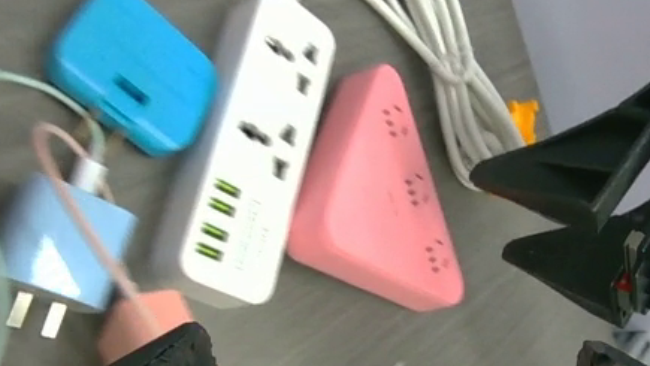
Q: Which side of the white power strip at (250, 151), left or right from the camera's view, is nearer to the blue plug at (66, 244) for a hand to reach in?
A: left
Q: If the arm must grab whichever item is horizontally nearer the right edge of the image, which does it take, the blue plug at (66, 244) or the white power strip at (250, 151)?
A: the white power strip
